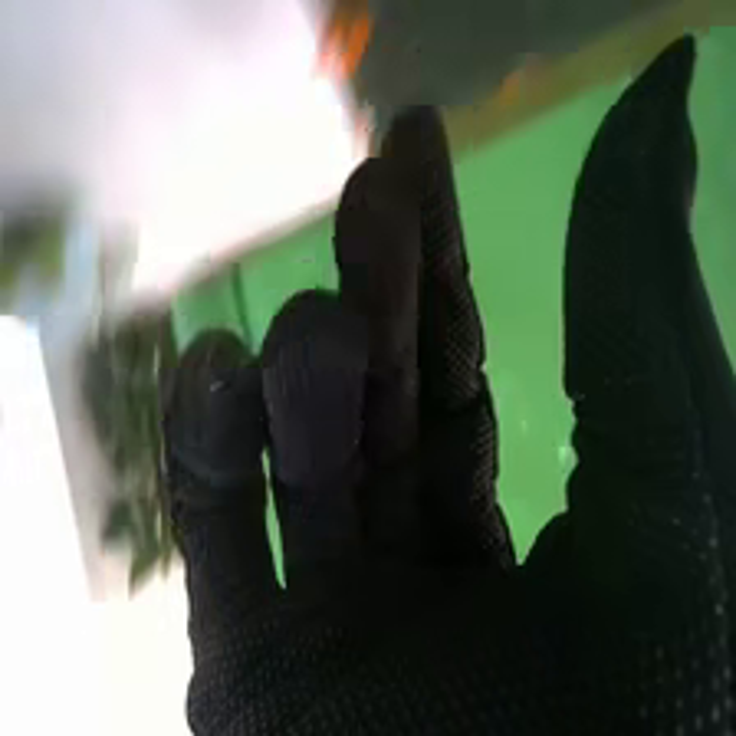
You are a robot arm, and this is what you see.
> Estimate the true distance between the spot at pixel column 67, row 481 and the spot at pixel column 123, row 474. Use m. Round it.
approximately 0.3 metres
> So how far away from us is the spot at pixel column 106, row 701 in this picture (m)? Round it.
approximately 2.5 metres
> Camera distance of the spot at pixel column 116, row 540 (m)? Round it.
approximately 2.6 metres
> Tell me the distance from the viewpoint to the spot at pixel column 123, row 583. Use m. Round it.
approximately 2.6 metres
